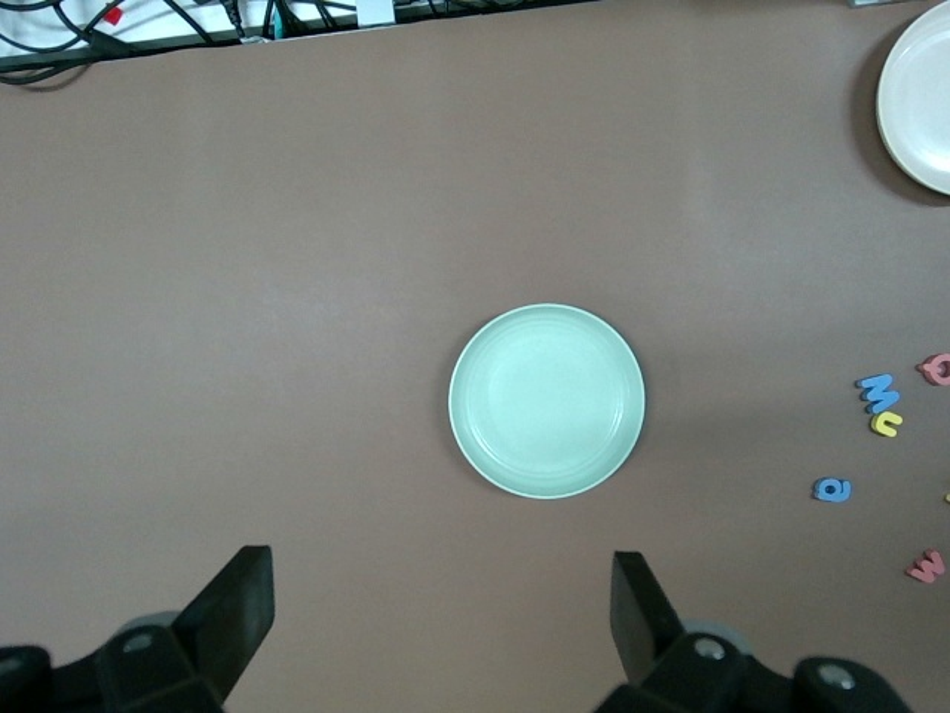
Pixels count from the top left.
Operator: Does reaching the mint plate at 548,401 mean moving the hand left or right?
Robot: right
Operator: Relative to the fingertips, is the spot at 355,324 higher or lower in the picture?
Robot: higher
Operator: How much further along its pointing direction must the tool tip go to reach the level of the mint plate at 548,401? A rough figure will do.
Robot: 44 centimeters
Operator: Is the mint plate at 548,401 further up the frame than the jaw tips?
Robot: yes
